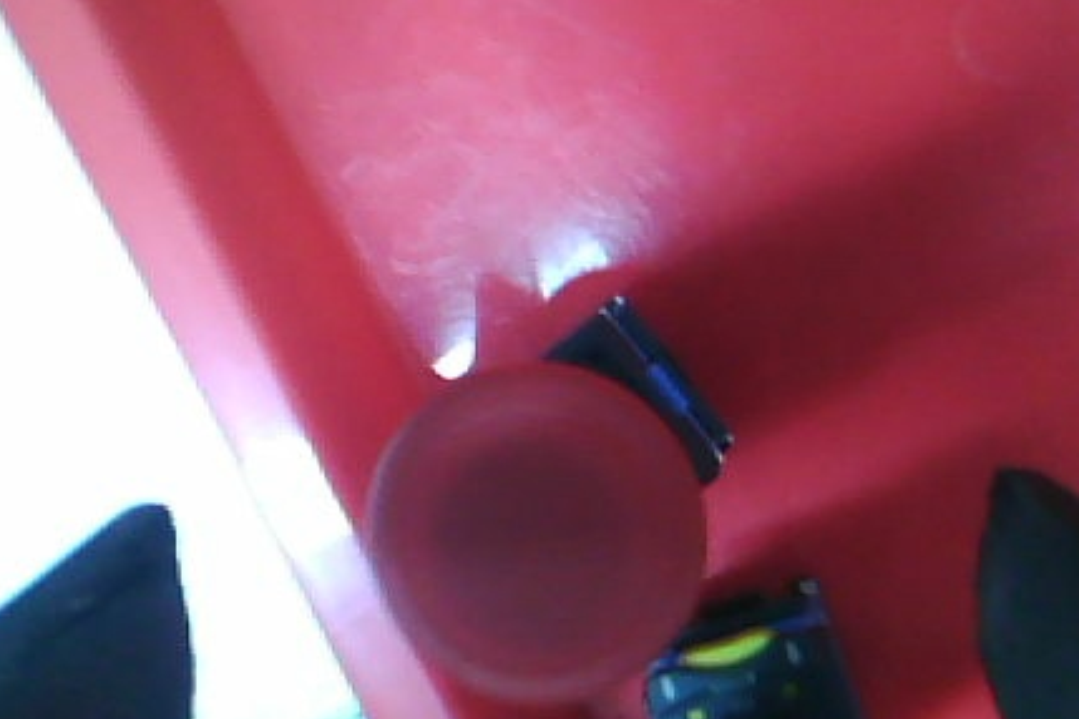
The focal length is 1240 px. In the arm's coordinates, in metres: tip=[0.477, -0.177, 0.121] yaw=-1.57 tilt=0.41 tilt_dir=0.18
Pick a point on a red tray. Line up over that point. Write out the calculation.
Red tray: at (911, 26)
Spot straight below the gripper: (614, 552)
Offset right in the picture ≈ 0.045 m
Offset up in the picture ≈ 0.070 m
Picture right, in the arm's axes = (cos(yaw), sin(yaw)) = (cos(-1.57), sin(-1.57)) = (0.001, -1.000)
Picture up, in the arm's axes = (-sin(yaw), cos(yaw)) = (1.000, 0.001)
Move = offset right · picture right + offset up · picture up = 0.045 · (0.001, -1.000) + 0.070 · (1.000, 0.001) = (0.070, -0.045) m
New position = tip + move = (0.477, -0.177) + (0.070, -0.045) = (0.547, -0.222) m
Distance to move = √(0.070² + (-0.045)²) = 0.083 m
Already lined up (within 0.02 m)? 0.083 ≥ 0.02, so no
